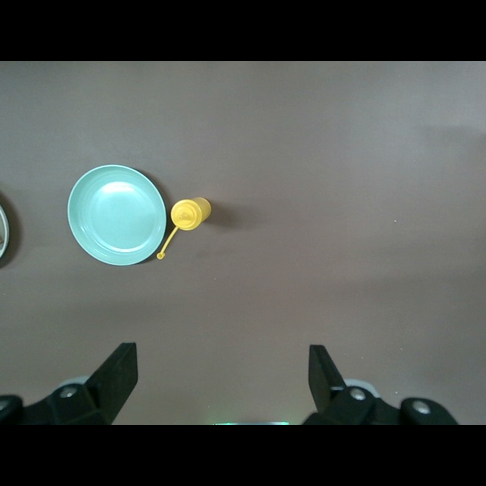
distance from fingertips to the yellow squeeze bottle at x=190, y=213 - 12.1 in
